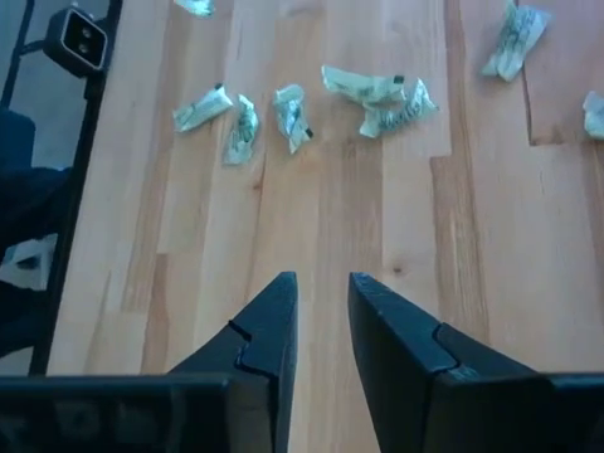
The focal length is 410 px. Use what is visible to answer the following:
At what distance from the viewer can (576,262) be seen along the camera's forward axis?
0.220 m

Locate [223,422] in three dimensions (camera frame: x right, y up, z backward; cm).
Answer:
(-0.7, -1.7, -3.4)

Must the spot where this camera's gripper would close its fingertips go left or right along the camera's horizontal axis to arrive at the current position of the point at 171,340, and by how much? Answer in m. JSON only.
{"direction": "left", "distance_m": 0.103}

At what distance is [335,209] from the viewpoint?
27.8cm

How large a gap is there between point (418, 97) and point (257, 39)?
15.8 centimetres

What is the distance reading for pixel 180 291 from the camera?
304mm

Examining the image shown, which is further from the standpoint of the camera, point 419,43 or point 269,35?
point 269,35

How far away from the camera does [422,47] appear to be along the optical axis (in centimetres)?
28.7

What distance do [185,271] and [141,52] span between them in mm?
231

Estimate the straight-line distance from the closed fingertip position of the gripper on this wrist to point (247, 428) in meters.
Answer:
0.070

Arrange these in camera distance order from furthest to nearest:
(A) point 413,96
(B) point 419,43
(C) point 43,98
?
(C) point 43,98
(B) point 419,43
(A) point 413,96

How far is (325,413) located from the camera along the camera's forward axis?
245 millimetres

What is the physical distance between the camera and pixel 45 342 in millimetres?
339

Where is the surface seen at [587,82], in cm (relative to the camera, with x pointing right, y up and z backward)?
(16.8, 8.5, -24.2)

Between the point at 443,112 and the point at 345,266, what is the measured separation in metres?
0.119

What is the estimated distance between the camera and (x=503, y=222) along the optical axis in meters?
0.238

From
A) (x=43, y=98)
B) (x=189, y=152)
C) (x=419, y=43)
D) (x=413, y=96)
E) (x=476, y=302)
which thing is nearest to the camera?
(x=476, y=302)

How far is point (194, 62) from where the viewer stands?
0.364 meters

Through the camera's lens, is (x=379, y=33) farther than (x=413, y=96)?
Yes

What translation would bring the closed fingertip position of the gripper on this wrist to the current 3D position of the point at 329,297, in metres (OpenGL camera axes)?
(0.009, -0.027, -0.153)

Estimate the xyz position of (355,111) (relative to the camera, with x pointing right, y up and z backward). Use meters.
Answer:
(0.038, 0.082, -0.292)

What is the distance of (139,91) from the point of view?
14.94 inches

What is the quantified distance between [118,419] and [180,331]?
27.8 cm

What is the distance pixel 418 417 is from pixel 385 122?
0.232 meters

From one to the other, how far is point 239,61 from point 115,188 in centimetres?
15.5

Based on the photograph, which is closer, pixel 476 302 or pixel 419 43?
pixel 476 302

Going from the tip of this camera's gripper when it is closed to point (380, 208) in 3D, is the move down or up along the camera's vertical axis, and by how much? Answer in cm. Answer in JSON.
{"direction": "up", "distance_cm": 3.0}
